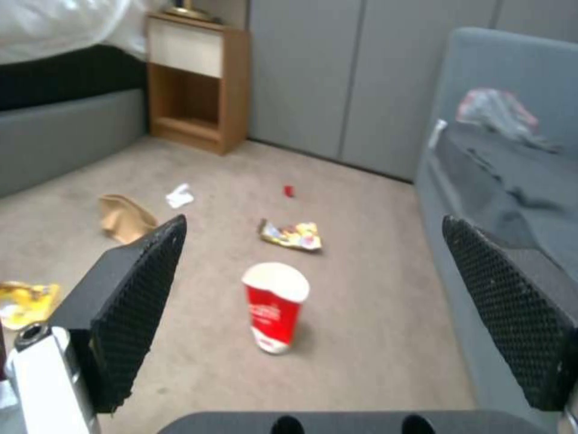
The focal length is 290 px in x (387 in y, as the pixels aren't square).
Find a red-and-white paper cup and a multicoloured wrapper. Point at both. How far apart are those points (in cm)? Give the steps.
Red-and-white paper cup: pixel (277, 290), depth ≈ 56.2 cm
Multicoloured wrapper: pixel (301, 237), depth ≈ 93.1 cm
Gap in the image plane ≈ 8.4 cm
Depth gap = 93.1 - 56.2 = 36.9 cm
Total distance = √(gap in the image plane² + depth gap²) = √(8.4² + 36.9²) = 37.8 cm
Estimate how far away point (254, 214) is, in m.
1.014
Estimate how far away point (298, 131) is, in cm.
163.8
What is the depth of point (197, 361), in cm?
52.6
